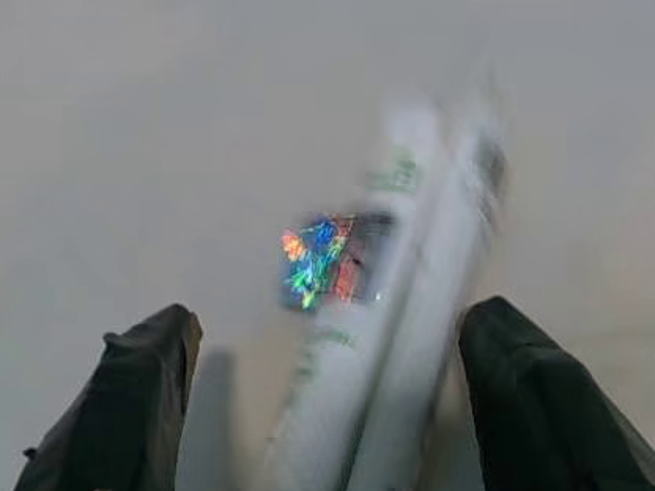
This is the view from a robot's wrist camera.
Find the distance between the white tube at <373, 420> and the camera. -> 10.5 cm
Which is at less depth: the spot at pixel <57, 461> or the spot at pixel <274, 321>? -> the spot at pixel <57, 461>
Give me the depth of the spot at pixel <373, 403>. -> 10.7 cm
Ranking the spot at pixel <537, 452> and the spot at pixel <446, 194> by distance from the camera, which comes out farther? -> the spot at pixel <446, 194>
